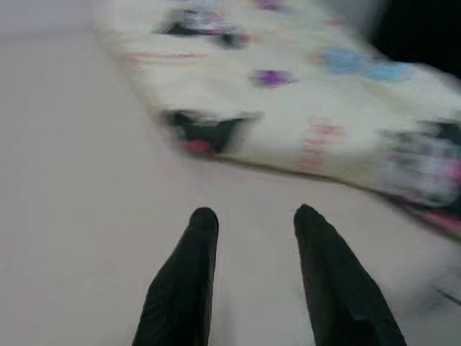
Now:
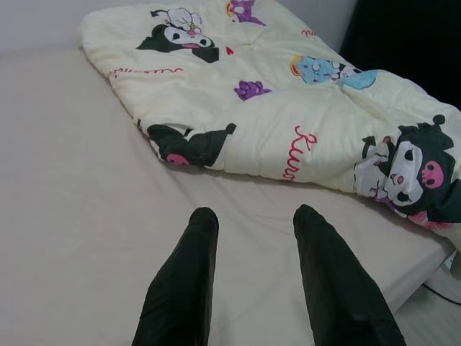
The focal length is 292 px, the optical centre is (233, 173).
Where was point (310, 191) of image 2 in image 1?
[325, 184]
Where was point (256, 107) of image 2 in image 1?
[275, 96]
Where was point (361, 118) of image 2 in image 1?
[383, 112]
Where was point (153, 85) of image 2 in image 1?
[172, 70]
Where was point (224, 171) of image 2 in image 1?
[239, 159]
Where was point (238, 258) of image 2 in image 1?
[249, 247]
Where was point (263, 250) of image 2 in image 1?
[274, 240]
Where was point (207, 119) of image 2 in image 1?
[225, 106]
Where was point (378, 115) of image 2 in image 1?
[401, 110]
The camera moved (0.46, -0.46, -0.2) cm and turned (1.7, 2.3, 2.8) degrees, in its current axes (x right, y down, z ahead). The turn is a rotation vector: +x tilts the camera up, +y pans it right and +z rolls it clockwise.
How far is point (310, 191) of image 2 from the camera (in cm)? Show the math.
Same point in image 1: (325, 184)
Lens distortion: small
Corrected for the turn = (325, 184) rotated by (-1.7, -2.3, -2.8) degrees = (313, 188)
Disparity in x = 313 - 310 = 3 px, too small to triangulate
Estimated depth ≈ 51.2 cm
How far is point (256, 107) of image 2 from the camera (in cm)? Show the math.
Same point in image 1: (275, 96)
Lens distortion: small
Corrected for the turn = (275, 96) rotated by (-1.7, -2.3, -2.8) degrees = (259, 104)
Disparity in x = 259 - 256 = 3 px, too small to triangulate
Estimated depth ≈ 48.7 cm
